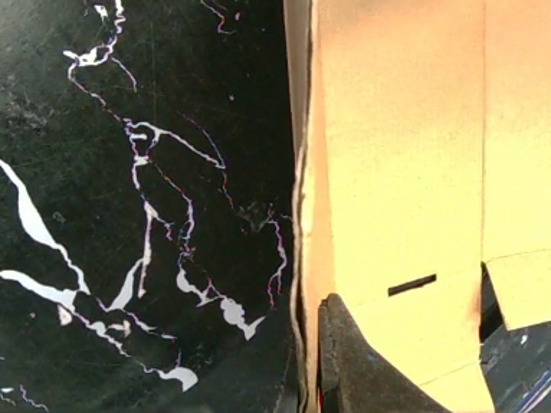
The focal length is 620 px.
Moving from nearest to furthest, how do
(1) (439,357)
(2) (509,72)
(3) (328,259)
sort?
1. (3) (328,259)
2. (2) (509,72)
3. (1) (439,357)

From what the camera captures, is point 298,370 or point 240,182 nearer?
point 298,370

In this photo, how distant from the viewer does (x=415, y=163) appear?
0.283m

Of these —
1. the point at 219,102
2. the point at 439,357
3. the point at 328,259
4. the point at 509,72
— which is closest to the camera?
the point at 219,102

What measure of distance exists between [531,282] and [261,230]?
0.165 m

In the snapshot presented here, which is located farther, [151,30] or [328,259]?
[328,259]

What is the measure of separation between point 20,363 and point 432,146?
19.2 cm

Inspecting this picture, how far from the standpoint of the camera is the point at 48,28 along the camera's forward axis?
0.673ft

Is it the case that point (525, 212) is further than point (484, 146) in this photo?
Yes

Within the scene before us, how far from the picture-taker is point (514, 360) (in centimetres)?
35.9

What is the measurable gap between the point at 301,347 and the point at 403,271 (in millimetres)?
200

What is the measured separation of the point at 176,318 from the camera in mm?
248

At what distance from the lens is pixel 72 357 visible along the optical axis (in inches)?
9.15

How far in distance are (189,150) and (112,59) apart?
0.136ft

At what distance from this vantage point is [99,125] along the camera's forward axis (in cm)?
21.9

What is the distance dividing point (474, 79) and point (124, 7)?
161 millimetres

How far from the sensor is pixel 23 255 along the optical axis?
217 mm

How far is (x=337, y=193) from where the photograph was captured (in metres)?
0.268

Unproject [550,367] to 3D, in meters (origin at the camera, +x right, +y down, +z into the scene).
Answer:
(0.173, 0.102, 0.376)

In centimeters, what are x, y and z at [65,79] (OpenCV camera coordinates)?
(-6.8, -4.1, 21.1)

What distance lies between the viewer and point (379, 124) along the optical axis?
270 mm

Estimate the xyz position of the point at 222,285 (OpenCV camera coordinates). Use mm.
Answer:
(-21, 32, 254)

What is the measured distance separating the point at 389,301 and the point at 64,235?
0.152 metres
